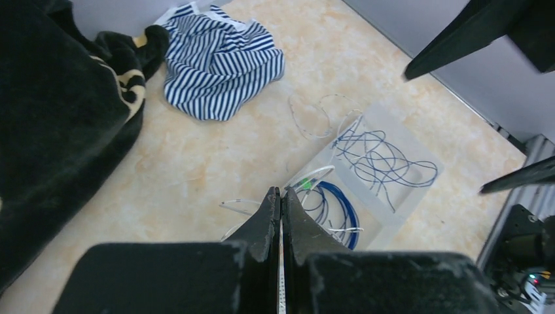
### Range to the blue-and-white striped cloth seen at (216, 59)? Answer in m. Leave out the unit.
0.488

### I want to know how far the spot at (185, 293) is from the camera. Answer in m. Leave out the unit.
0.030

### Which object has the greater depth, the spot at (360, 43) or the spot at (480, 265)?
spot at (360, 43)

### Could you figure out which of the spot at (74, 135) and the spot at (230, 263) is farther away?
spot at (74, 135)

